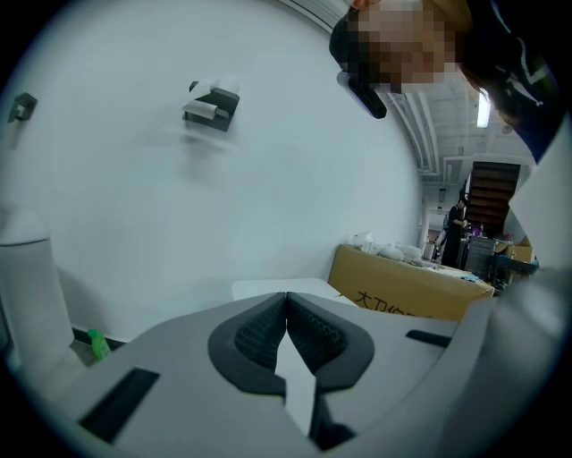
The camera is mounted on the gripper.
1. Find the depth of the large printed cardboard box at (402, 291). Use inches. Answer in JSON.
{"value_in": 17.7}
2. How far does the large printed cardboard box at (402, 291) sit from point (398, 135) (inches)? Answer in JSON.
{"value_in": 78.5}
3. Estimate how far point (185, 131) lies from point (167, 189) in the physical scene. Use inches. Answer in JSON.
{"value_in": 8.9}
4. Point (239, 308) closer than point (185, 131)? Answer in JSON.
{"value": true}
